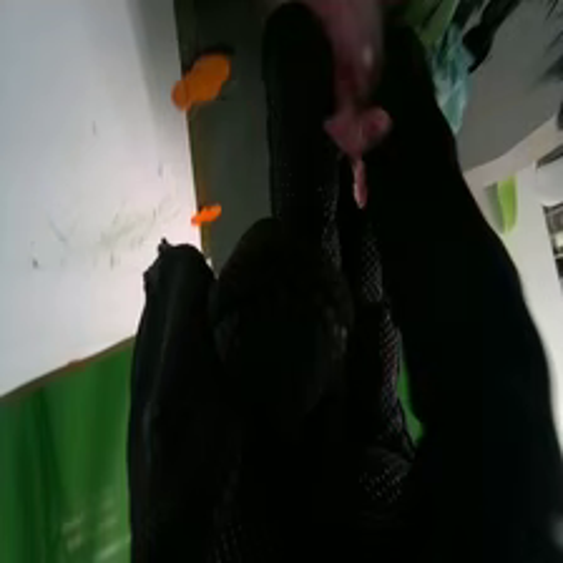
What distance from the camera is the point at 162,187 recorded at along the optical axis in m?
0.143

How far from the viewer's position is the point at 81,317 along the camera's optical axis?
22.9cm

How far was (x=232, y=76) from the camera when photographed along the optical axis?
0.354 ft

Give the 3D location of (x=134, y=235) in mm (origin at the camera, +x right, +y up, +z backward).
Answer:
(-89, 15, -168)

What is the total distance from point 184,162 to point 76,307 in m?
0.138

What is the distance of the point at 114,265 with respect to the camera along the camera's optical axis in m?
0.186

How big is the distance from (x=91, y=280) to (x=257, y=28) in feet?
0.523

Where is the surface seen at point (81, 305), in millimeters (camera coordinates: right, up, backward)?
(-152, -11, -211)

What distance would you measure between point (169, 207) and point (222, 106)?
0.200 ft

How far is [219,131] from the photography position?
130mm

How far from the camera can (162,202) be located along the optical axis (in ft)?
0.504

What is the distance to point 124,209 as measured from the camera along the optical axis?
0.145m

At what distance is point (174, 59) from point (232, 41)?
20 millimetres

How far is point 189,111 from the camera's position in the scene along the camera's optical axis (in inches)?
4.44

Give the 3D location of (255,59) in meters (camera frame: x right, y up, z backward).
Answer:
(-0.011, 0.046, -0.106)

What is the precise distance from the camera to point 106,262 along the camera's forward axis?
0.587 feet
